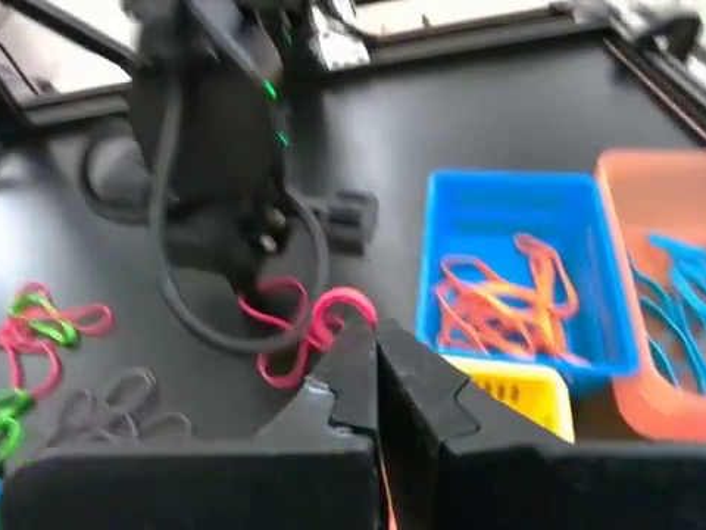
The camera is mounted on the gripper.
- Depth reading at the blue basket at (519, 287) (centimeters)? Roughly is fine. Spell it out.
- thirty-four centimetres
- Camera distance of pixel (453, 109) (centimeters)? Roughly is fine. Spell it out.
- fifty-two centimetres
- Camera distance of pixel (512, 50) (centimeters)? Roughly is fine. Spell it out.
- fifty-nine centimetres
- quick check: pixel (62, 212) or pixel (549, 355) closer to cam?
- pixel (549, 355)
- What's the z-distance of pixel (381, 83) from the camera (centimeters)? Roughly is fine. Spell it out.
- fifty-seven centimetres
